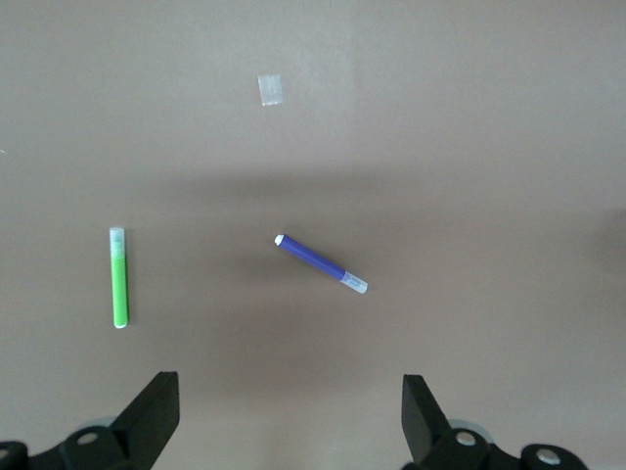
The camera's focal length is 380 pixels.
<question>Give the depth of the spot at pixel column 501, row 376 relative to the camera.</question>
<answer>Around 55.3 cm</answer>
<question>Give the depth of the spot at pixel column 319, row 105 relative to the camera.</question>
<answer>Around 42.1 cm</answer>
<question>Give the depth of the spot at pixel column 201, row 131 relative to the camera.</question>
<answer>Around 42.2 cm</answer>
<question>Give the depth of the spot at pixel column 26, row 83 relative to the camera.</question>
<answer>Around 39.6 cm</answer>
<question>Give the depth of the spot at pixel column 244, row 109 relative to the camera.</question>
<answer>Around 41.7 cm</answer>
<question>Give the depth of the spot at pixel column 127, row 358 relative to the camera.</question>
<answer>Around 50.5 cm</answer>
